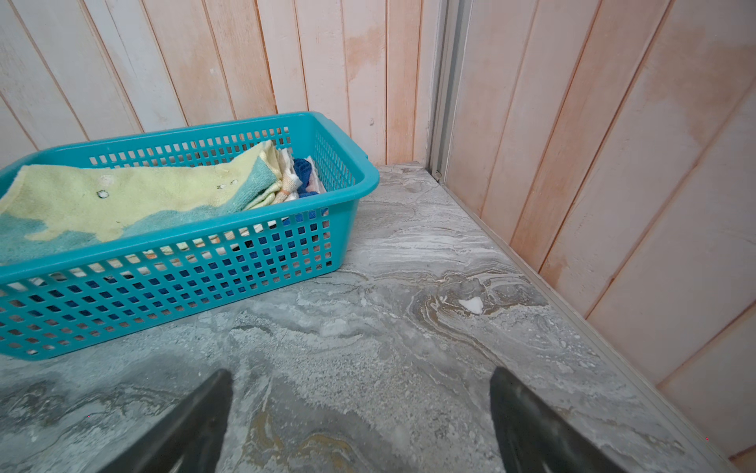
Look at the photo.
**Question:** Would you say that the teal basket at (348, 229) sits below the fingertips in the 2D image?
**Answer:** No.

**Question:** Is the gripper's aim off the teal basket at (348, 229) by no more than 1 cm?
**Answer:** no

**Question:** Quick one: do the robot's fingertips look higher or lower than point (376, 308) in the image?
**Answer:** In the image, the robot's fingertips appear lower than point (376, 308).

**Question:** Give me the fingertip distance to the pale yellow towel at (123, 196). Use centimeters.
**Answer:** Roughly 32.8 cm.

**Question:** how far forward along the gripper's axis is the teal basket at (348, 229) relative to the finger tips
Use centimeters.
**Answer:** Around 16.0 cm forward.

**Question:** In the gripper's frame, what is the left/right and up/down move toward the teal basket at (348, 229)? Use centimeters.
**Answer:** Move the gripper 0.9 cm left and 2.2 cm down.

